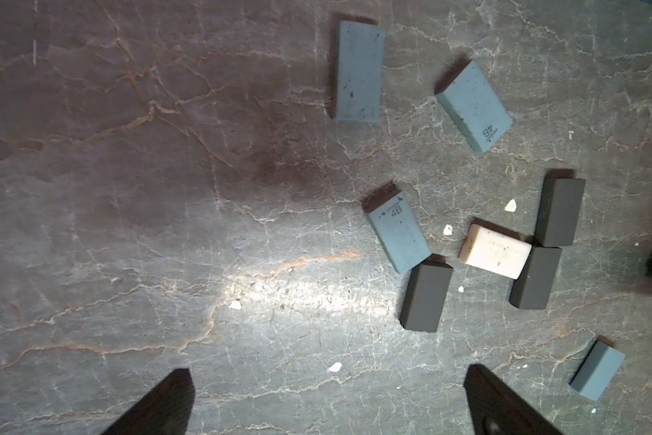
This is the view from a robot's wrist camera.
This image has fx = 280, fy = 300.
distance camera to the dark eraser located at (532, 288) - 0.20 metres
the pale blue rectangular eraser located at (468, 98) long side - 0.04 metres
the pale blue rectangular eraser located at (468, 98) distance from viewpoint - 0.16 metres
